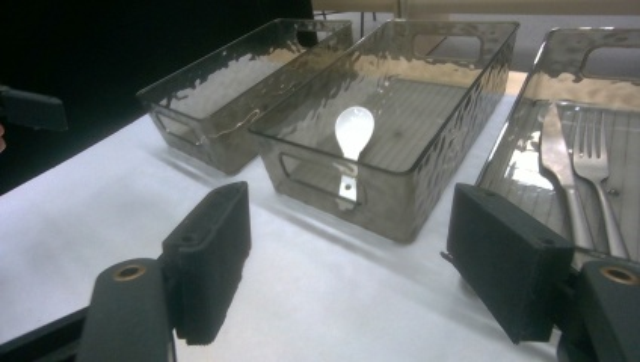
At what distance from the camera does the fork located at 596,162 appear? I need it in millimeters. -> 276 millimetres
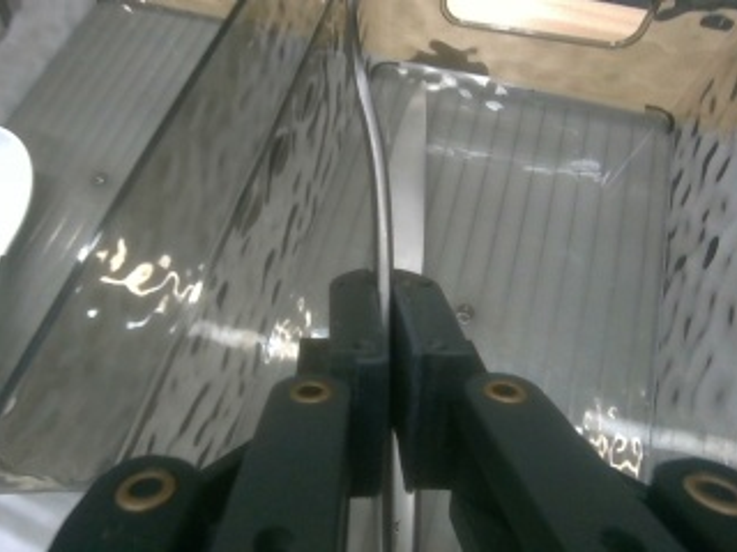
At what distance from the camera does the long metal knife located at 408,173 appear? I need it in millimeters. -> 238 millimetres
